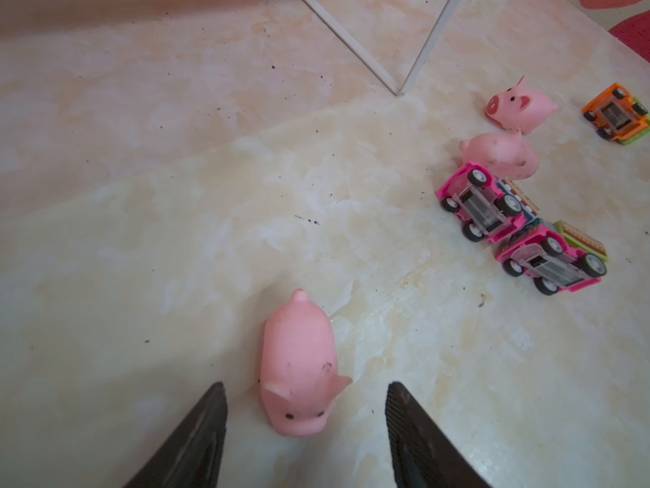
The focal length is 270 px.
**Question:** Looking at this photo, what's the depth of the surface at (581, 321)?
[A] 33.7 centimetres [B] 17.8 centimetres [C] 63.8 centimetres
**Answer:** B

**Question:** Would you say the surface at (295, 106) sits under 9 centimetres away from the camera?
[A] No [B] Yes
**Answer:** A

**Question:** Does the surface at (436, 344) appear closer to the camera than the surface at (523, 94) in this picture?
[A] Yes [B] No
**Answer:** A

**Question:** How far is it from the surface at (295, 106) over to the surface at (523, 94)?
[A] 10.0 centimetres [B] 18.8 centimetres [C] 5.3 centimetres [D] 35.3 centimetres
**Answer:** B

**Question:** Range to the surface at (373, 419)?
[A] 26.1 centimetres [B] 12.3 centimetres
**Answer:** B

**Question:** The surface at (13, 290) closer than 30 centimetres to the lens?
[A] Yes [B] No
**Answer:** A

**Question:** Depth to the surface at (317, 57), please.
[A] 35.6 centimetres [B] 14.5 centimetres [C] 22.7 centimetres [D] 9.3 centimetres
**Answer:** C

